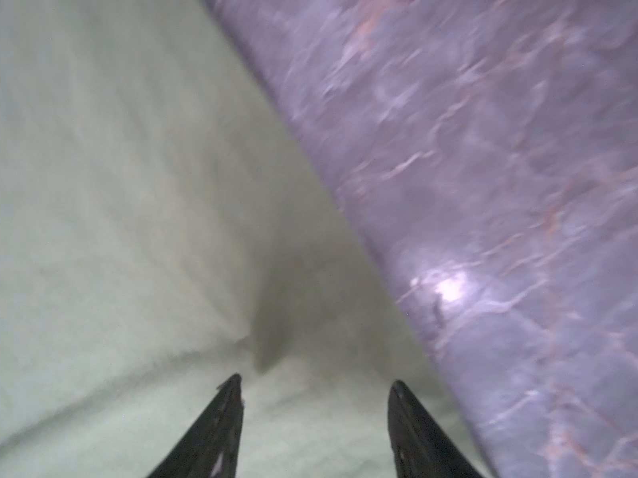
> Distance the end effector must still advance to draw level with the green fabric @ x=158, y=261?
~3.0 cm
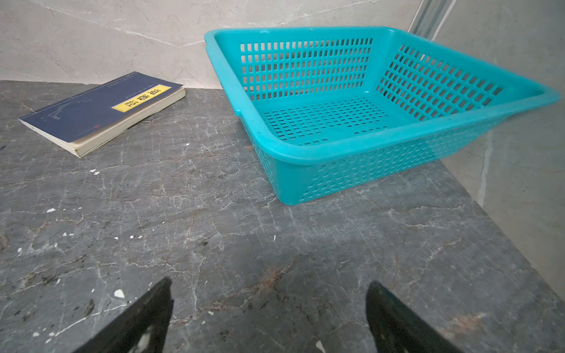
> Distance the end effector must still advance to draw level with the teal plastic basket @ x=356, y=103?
~34.0 cm
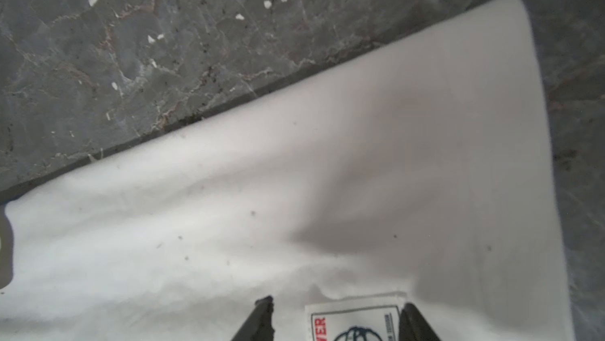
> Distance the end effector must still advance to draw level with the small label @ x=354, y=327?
~0.8 cm
